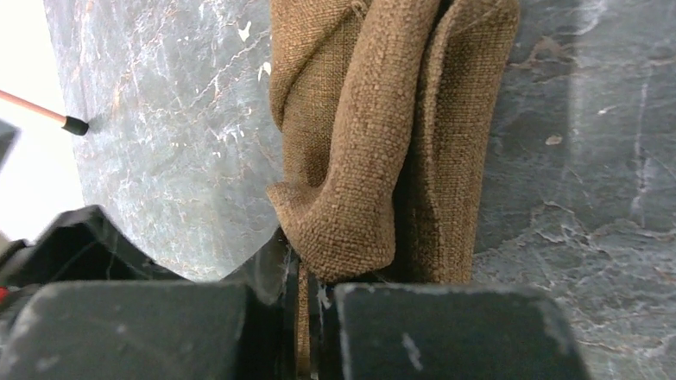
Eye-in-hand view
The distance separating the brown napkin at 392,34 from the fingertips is 81 mm.
